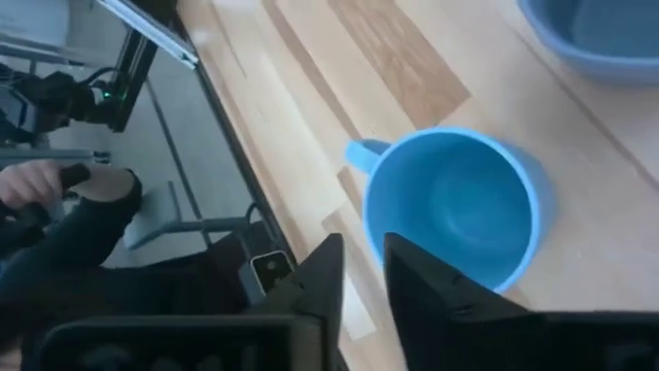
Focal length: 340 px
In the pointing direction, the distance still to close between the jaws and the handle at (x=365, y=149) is 4 inches.
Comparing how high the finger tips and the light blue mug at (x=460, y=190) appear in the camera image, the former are lower.
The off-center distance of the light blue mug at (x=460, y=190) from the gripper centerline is 3 inches right.
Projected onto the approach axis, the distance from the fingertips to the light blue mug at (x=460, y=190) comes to 5 inches.
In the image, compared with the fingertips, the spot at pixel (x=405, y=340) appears lower.
